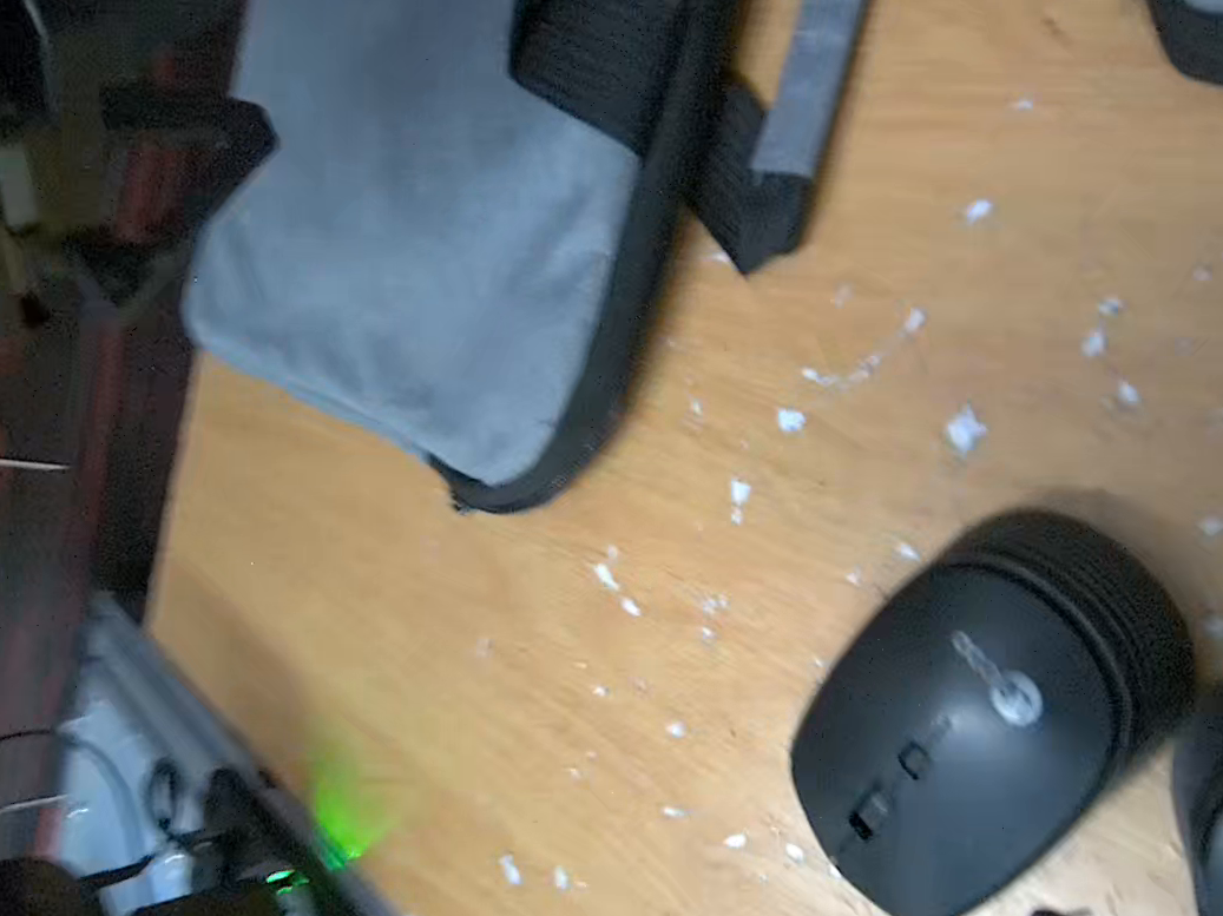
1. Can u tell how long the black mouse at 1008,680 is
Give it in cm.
9.1 cm
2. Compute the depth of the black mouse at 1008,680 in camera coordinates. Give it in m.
0.159 m
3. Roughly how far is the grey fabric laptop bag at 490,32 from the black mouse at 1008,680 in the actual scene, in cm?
24.4 cm
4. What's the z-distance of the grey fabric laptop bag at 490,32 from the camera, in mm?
266 mm
